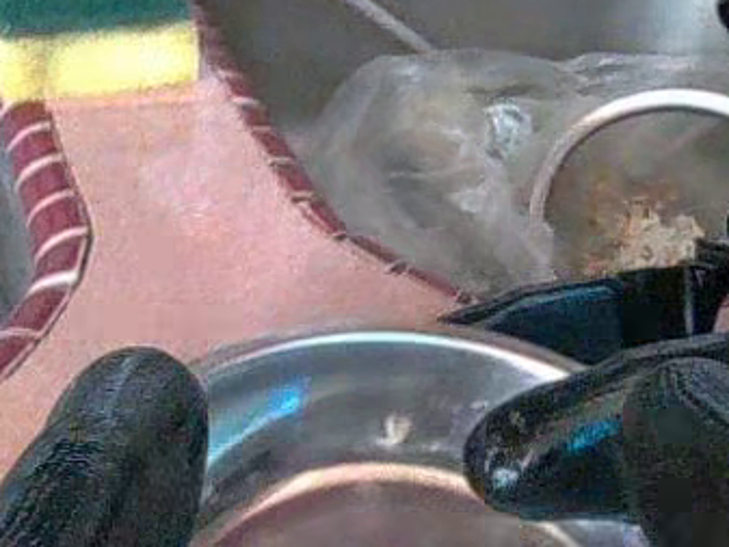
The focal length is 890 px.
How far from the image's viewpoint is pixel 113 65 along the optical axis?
11.54 inches

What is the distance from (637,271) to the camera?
21.0 cm

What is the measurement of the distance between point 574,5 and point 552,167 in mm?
139

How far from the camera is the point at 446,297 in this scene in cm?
24.3

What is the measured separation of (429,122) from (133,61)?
22.4cm

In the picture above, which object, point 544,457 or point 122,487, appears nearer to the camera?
point 122,487

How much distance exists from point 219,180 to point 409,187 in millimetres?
227

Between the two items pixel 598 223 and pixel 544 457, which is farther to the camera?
pixel 598 223

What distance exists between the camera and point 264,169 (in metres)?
0.277

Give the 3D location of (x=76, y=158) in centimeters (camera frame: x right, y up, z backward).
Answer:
(-8.7, 3.5, -26.7)

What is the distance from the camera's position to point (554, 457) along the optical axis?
0.140 metres

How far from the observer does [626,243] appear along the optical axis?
53.1 cm

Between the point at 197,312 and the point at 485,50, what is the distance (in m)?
0.361

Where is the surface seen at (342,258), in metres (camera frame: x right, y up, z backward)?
(-0.006, 0.004, -0.248)

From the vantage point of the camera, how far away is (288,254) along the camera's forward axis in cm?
24.6

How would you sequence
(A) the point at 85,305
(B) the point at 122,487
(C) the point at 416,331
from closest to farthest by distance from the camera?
(B) the point at 122,487 < (C) the point at 416,331 < (A) the point at 85,305

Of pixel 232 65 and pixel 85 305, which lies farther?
pixel 232 65

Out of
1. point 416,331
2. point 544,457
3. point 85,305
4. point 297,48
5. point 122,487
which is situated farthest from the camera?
point 297,48

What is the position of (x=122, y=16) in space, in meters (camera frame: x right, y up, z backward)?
(-0.080, 0.085, -0.291)

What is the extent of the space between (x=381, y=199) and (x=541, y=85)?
0.140 metres

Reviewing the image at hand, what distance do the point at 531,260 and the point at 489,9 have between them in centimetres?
17.4

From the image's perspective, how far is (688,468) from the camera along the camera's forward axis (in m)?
0.089

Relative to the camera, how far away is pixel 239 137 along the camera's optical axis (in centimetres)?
28.9
